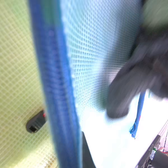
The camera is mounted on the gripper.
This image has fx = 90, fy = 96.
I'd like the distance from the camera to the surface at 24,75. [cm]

6.9cm.

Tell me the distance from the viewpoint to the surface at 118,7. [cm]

8.6cm.

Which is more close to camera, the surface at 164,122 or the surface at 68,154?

The surface at 68,154.

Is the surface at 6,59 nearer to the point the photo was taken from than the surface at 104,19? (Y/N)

Y.

